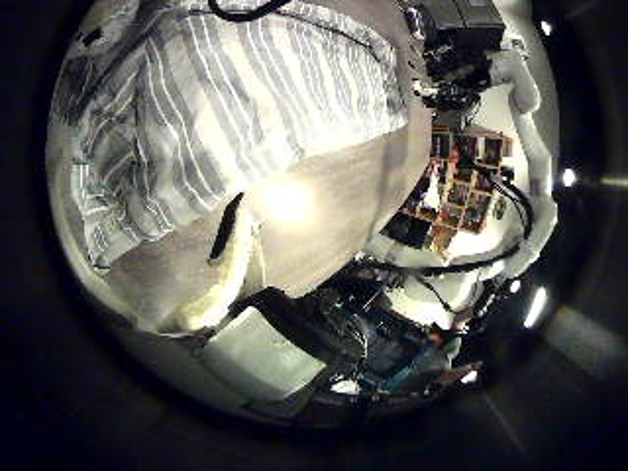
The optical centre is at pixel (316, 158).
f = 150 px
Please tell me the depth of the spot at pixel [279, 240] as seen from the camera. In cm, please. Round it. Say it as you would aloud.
Twenty-one centimetres
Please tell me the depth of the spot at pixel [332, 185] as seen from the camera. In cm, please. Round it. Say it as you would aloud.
Twenty-six centimetres
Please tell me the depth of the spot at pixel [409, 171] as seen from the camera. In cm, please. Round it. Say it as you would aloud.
Fifty-one centimetres
